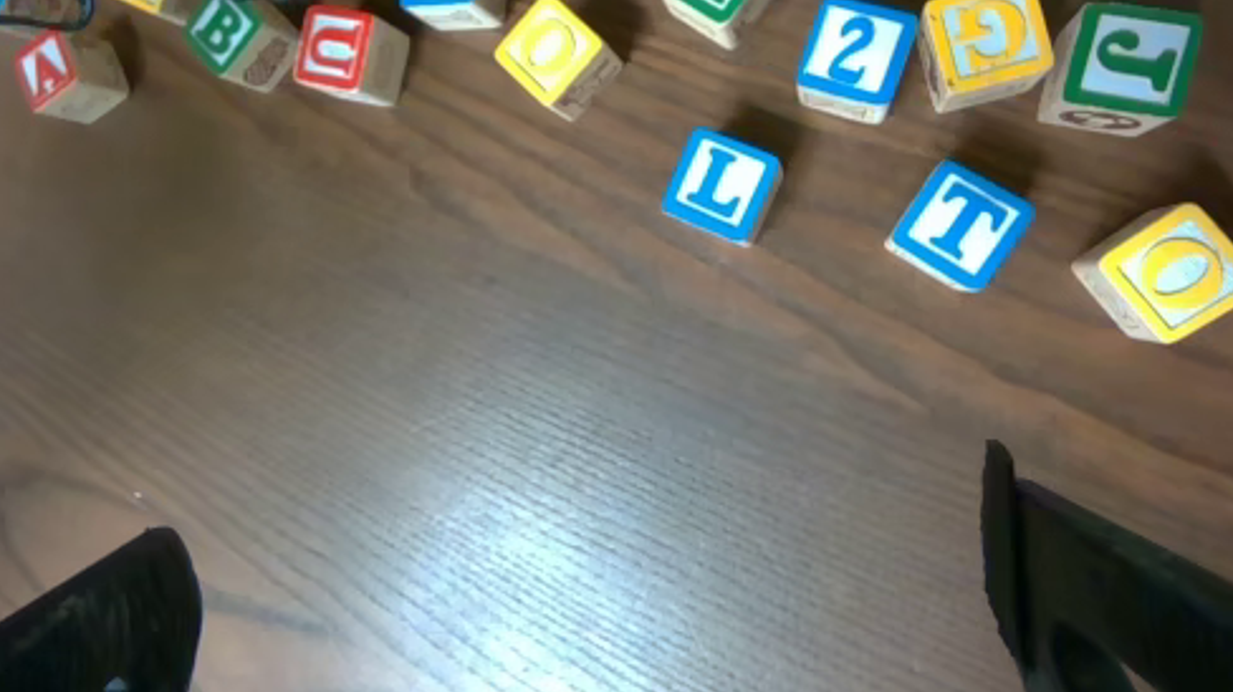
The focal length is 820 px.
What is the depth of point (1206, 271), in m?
0.23
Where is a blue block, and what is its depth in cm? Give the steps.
Position in the image: (726, 180)
Edges: (677, 168), (766, 204)
Size in the image = √((766 - 677)² + (204 - 168)²) = 96 px
Real size ≈ 3.1 cm
Depth = focal length · real size / size in the image = 820 · 3.1 / 96 = 26.5 cm
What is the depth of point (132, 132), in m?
0.38
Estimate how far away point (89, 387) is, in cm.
38.6
